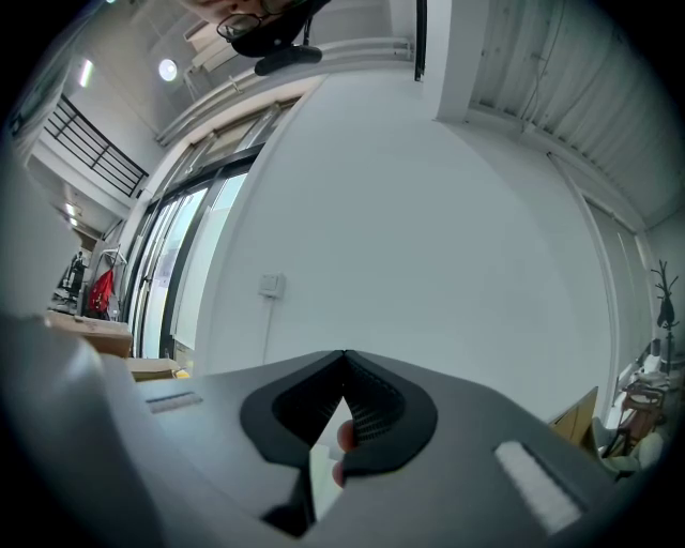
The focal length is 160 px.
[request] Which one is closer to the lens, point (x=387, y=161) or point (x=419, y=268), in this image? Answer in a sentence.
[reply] Of point (x=387, y=161) and point (x=419, y=268), the one in front from the camera's view is point (x=419, y=268).
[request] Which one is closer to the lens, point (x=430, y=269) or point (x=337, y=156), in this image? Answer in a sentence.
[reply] Of point (x=430, y=269) and point (x=337, y=156), the one in front from the camera's view is point (x=430, y=269).
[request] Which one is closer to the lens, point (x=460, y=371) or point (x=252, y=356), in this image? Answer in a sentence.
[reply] Of point (x=460, y=371) and point (x=252, y=356), the one in front from the camera's view is point (x=460, y=371).
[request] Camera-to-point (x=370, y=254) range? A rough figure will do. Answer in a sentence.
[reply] Point (x=370, y=254) lies at roughly 54 cm from the camera.
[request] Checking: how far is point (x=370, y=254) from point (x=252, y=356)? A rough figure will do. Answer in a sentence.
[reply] A straight line from point (x=370, y=254) to point (x=252, y=356) would be 56 cm long.
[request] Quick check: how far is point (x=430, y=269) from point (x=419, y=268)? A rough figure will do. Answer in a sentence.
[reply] distance from point (x=430, y=269) to point (x=419, y=268) is roughly 4 cm
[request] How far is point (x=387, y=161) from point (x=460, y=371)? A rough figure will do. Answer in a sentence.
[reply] A straight line from point (x=387, y=161) to point (x=460, y=371) would be 88 cm long.
